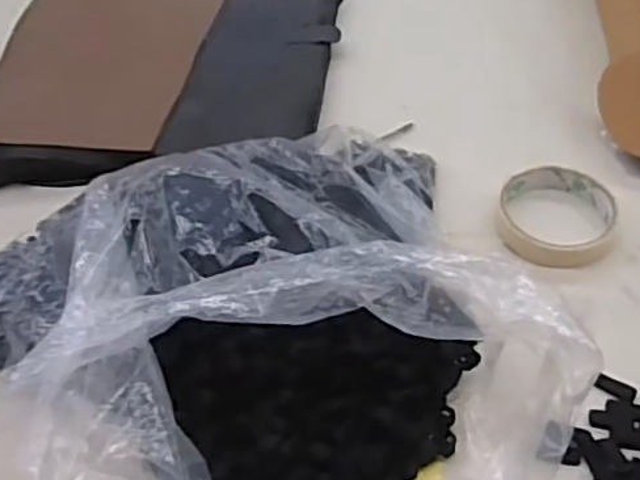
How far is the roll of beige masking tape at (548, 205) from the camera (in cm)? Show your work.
Endpoints: (496, 217), (617, 217)
Physical span ≈ 8.6 cm
Apparent span = 617 - 496 = 121 px
Focal length ≈ 770 px
Distance = focal length · physical span / apparent span = 770 · 8.6 / 121 = 54.7 cm
